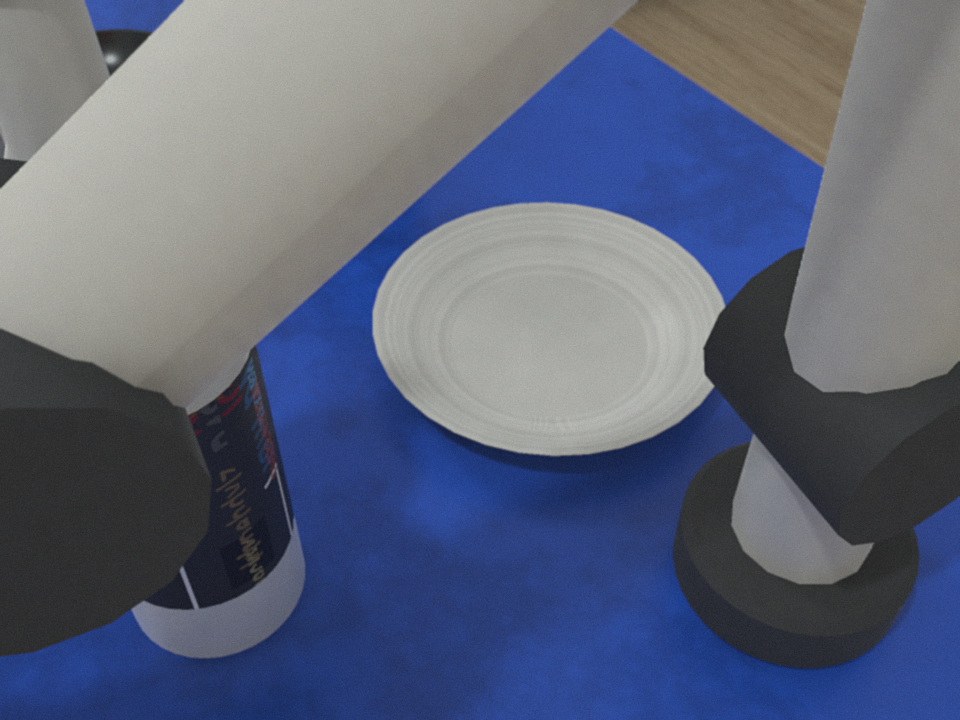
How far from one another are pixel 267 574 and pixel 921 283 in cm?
26.6

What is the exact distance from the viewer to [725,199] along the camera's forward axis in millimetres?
653

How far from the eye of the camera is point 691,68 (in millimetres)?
2382

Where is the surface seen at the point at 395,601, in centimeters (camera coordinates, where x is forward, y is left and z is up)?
(46.2, 3.7, -10.6)

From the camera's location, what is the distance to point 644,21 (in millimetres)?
2523

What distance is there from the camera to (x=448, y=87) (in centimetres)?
18.7

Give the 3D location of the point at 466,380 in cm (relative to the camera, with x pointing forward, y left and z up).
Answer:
(54.5, 0.7, -1.1)

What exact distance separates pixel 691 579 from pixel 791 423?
0.367 ft

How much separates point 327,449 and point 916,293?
0.300m

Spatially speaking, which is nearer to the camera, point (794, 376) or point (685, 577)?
point (794, 376)

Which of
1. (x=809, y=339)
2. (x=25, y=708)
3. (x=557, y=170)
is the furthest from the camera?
(x=557, y=170)

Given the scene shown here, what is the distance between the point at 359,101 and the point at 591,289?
16.39 inches

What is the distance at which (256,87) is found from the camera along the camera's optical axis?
18.3 cm

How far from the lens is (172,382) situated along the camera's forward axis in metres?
0.212

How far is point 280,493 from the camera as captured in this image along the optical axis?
16.22 inches

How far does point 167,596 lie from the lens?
40.6 centimetres

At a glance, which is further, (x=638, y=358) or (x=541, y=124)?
(x=541, y=124)
